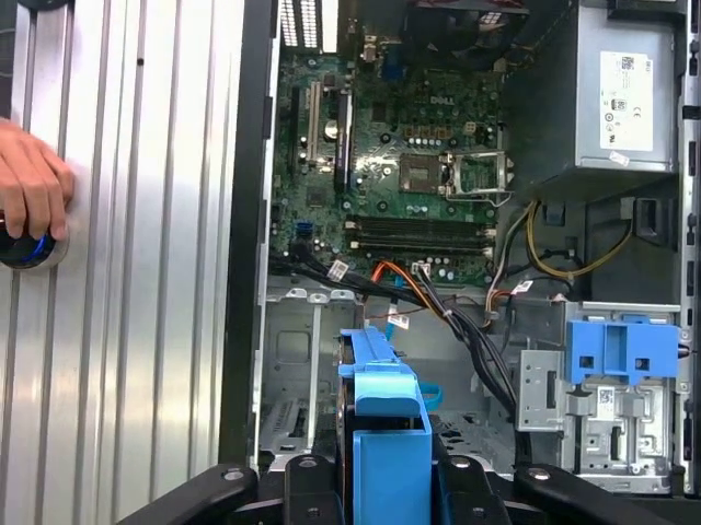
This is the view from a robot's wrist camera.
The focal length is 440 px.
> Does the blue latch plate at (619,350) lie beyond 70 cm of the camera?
no
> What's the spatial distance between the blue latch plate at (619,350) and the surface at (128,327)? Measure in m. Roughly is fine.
roughly 0.47 m
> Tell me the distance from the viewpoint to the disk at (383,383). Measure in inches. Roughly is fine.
roughly 5 in
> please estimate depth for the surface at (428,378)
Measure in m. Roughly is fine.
roughly 0.48 m
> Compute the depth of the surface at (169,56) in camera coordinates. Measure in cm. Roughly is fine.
roughly 49 cm
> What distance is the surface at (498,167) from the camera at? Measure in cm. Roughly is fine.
roughly 45 cm
